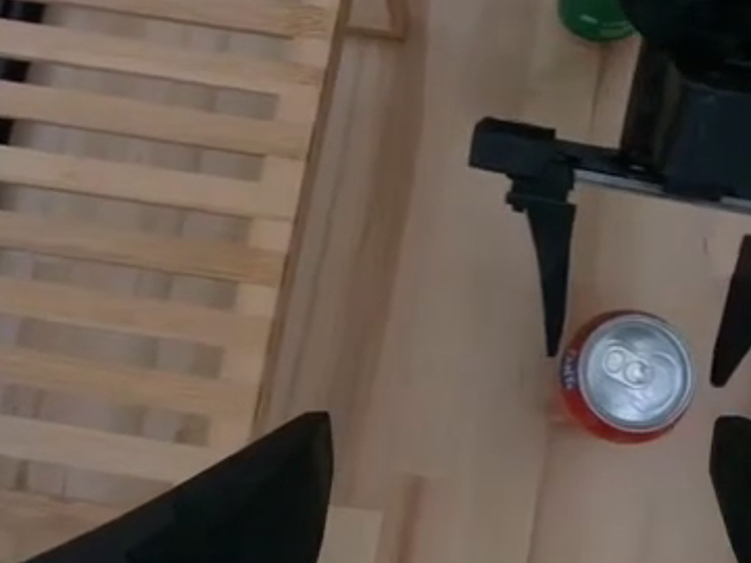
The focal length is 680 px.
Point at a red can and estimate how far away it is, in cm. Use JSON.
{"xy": [624, 372], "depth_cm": 31.0}
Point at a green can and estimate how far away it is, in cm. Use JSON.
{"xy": [591, 15], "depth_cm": 43.2}
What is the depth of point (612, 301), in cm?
44.0
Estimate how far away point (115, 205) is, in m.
0.288
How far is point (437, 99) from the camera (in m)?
0.459
